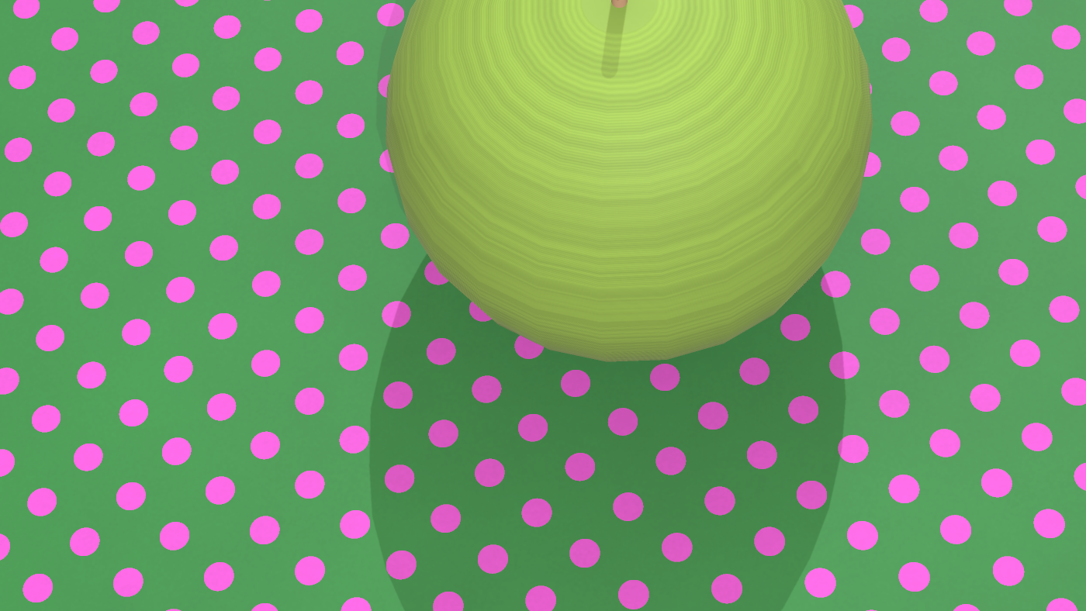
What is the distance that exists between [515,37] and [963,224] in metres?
0.104

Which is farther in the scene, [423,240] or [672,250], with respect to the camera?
[423,240]

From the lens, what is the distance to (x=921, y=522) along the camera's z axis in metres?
0.398

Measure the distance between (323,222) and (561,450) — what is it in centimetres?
6.3

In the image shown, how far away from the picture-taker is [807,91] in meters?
0.362

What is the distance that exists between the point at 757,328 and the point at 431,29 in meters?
0.086

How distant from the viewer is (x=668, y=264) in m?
0.360

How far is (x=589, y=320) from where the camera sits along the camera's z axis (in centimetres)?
37.0

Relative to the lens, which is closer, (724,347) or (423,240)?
(423,240)

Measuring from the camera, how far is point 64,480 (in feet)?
1.352

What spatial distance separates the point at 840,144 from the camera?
0.369 meters

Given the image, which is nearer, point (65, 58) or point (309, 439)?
point (309, 439)

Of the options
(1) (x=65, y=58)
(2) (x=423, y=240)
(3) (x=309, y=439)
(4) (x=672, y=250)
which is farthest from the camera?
(1) (x=65, y=58)

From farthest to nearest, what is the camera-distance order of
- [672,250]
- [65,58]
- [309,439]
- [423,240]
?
[65,58], [309,439], [423,240], [672,250]

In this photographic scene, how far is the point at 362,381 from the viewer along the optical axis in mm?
416

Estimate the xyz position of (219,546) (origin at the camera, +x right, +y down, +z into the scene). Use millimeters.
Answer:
(-56, 42, 405)

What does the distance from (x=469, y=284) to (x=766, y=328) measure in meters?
0.064

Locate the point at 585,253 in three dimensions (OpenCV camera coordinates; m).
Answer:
(0.007, -0.008, 0.360)

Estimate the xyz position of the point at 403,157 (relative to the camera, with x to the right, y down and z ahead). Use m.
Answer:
(-0.022, -0.024, 0.377)

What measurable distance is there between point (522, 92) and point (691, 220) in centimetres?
3.2

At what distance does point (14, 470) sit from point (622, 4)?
0.142 metres

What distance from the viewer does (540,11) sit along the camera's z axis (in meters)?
0.360

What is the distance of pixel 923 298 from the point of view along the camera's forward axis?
0.415 m
